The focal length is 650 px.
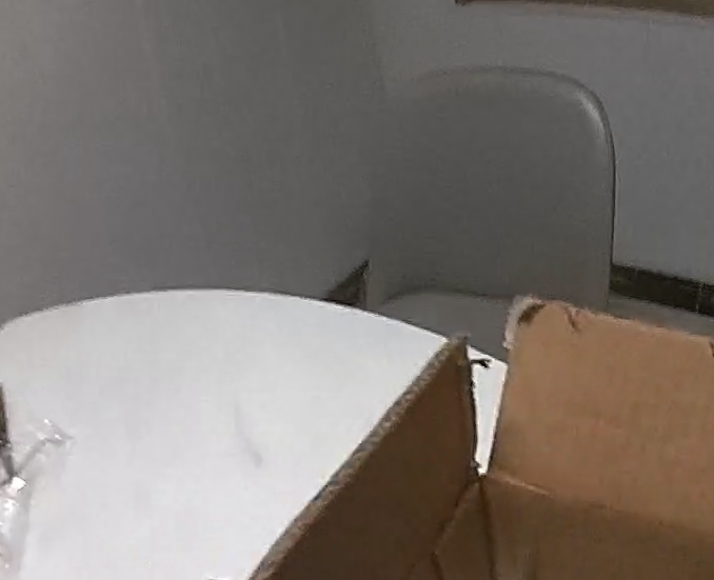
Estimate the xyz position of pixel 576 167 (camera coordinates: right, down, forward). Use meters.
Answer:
(0.315, -0.189, 0.908)

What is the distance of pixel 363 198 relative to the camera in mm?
2027

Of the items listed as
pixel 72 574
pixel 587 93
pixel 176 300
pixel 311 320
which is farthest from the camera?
pixel 587 93

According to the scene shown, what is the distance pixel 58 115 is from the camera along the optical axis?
3.700 feet

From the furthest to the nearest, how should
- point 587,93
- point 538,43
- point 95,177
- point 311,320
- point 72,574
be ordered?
point 538,43
point 95,177
point 587,93
point 311,320
point 72,574

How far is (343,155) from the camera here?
74.65 inches

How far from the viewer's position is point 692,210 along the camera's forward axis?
1.641m

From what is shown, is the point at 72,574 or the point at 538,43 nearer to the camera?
the point at 72,574

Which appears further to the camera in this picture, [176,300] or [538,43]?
[538,43]

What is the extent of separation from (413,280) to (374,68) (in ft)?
3.380

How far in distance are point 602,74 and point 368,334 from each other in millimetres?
1385

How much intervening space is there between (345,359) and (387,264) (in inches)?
25.58

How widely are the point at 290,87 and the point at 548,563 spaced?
5.145 ft

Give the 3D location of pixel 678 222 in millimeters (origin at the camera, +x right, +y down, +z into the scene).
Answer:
(907, -221, 1690)

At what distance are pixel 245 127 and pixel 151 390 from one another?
1134 millimetres

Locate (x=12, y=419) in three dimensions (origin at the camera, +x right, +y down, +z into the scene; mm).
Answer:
(-334, 104, 544)

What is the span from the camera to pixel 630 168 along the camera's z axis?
5.556ft

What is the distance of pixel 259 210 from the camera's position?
1657 millimetres

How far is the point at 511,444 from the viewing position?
230mm

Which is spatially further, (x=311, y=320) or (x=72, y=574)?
(x=311, y=320)

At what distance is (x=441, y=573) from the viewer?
0.218 metres

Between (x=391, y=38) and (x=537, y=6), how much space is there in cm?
46.2

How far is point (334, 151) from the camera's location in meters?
1.856
